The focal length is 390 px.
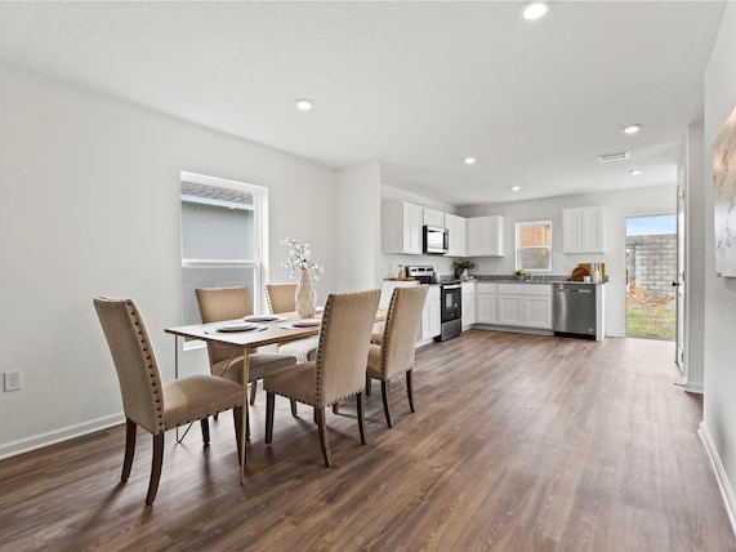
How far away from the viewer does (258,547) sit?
5.22 ft

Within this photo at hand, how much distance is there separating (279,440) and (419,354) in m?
2.90

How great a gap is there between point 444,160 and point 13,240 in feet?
12.9

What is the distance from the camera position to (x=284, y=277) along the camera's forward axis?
424 centimetres

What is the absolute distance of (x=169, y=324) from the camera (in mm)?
3273

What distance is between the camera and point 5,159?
241 centimetres

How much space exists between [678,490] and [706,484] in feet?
0.64

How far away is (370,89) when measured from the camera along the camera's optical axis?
276 centimetres

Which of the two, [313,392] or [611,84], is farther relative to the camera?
[611,84]

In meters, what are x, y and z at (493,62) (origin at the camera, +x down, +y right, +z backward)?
(-1.32, 0.77, -2.39)

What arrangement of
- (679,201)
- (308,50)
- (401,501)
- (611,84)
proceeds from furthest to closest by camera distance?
(679,201) > (611,84) > (308,50) > (401,501)

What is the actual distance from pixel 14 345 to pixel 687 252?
5.28 metres

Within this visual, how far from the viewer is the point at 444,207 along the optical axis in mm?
7490

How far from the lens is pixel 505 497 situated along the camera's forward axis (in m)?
1.94

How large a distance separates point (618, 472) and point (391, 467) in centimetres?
126

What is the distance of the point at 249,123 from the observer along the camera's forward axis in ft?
11.1

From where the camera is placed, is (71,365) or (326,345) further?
(71,365)

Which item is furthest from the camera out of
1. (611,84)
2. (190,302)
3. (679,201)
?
(679,201)

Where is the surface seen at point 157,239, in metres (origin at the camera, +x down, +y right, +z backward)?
(-0.30, -1.73, -3.18)

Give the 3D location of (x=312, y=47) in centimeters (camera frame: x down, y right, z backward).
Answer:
(-132, -32, -223)

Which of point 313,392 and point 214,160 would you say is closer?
point 313,392

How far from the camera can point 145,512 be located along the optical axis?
1.82 metres

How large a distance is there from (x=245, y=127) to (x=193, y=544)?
3108 mm
